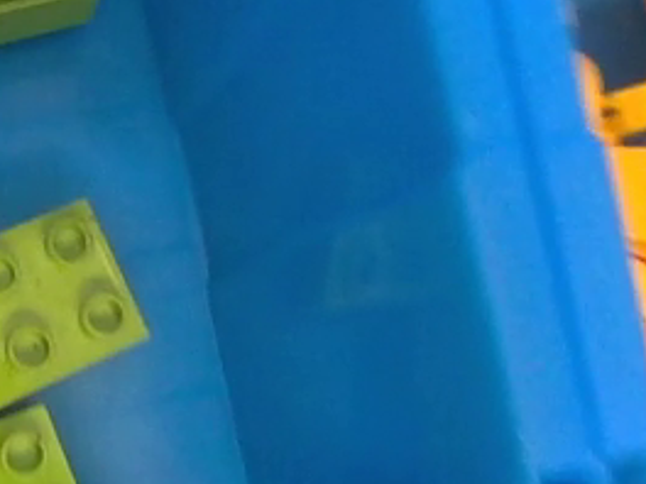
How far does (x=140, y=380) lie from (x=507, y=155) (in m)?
0.114

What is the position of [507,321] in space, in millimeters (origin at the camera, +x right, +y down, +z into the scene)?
(23, 10, 122)

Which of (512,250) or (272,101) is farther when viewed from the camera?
(272,101)

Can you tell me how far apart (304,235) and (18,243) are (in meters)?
0.061

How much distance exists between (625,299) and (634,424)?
16 mm

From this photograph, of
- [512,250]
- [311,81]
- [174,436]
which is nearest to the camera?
[512,250]

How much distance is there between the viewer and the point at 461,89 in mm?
125

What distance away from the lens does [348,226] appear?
15.3cm

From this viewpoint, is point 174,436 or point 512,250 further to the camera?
point 174,436

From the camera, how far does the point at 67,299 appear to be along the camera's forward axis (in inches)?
7.46

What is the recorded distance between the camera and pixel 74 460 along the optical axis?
203 mm

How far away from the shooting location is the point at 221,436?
0.216 meters

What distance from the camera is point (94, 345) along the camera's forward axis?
190mm

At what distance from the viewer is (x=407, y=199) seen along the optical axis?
0.444ft

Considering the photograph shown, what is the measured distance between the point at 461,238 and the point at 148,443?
0.111 m

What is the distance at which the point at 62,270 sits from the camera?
0.190 m

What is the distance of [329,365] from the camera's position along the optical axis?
0.167 m

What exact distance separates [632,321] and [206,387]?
0.112 metres

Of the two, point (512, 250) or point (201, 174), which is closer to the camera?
point (512, 250)

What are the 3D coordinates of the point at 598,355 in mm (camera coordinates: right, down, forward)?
(35, 15, 126)

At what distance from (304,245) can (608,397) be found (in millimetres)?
61

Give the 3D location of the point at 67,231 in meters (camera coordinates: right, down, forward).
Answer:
(-0.052, -0.002, 0.192)

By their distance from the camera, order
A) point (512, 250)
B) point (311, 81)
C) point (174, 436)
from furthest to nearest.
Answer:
point (174, 436)
point (311, 81)
point (512, 250)
